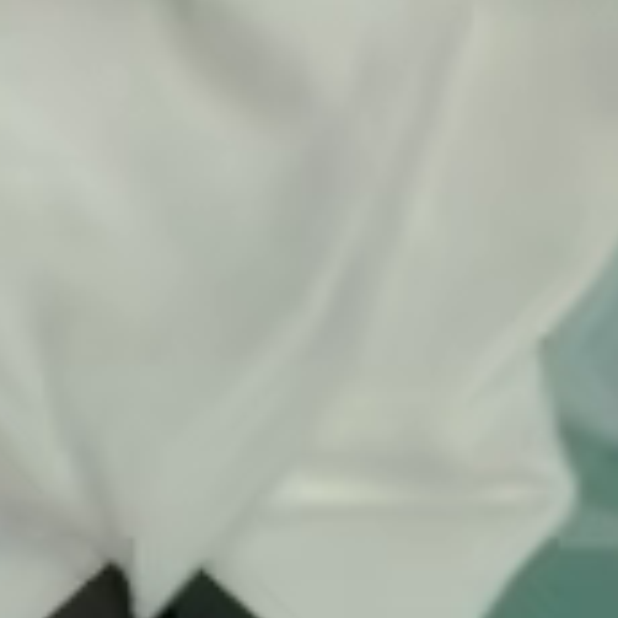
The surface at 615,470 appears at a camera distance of twenty-seven centimetres.
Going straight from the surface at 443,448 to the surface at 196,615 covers twelve centimetres.
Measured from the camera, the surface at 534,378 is twenty-seven centimetres away.
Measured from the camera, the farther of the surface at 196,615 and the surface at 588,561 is the surface at 588,561.
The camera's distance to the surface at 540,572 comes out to twenty-seven centimetres.
